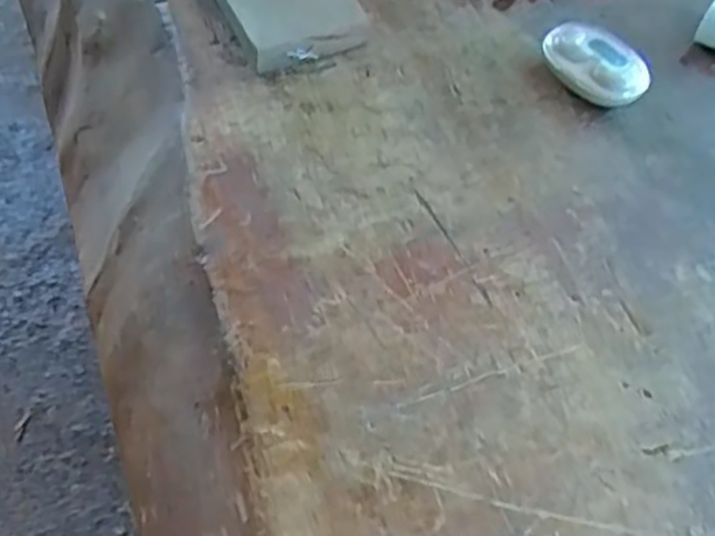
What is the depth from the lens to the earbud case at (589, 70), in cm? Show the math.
Opposite edges: (549, 31), (640, 98)
Real size across the line of sight ~ 6.4 cm
Apparent size = sqrt((640 - 549)**2 + (98 - 31)**2) = 113 px
Focal length ~ 810 px
Distance from the camera = focal length * real size / apparent size = 810 * 6.4 / 113 = 45.9 cm
